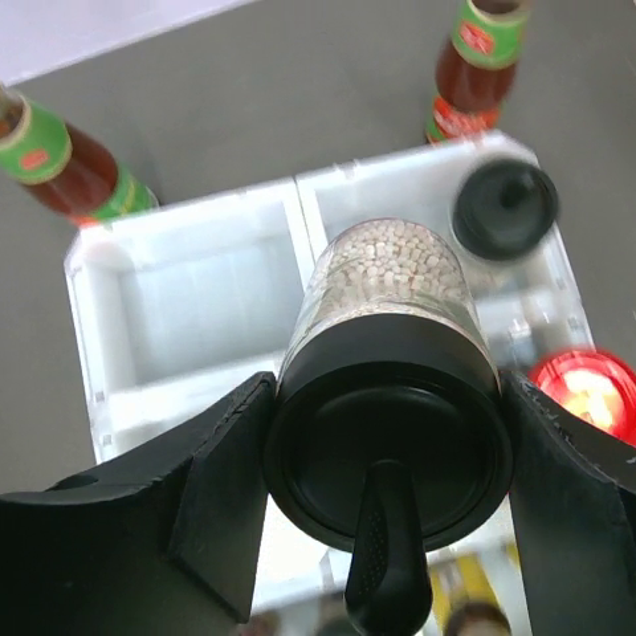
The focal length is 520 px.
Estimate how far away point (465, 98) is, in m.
0.334
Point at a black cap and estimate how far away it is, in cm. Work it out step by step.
Pixel: (506, 204)
Edges: (474, 254), (533, 166)
Apparent size = √((533 - 474)² + (254 - 166)²) = 106 px
Real size ≈ 6.3 cm
Distance = focal length × real size / apparent size = 520 × 6.3 / 106 = 30.9 cm
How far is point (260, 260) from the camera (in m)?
0.409
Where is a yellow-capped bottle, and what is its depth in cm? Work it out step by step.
Pixel: (65, 168)
Edges: (17, 181), (60, 119)
Apparent size = √((60 - 17)² + (181 - 119)²) = 75 px
Real size ≈ 4.1 cm
Distance = focal length × real size / apparent size = 520 × 4.1 / 75 = 28.4 cm
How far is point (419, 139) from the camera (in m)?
0.430
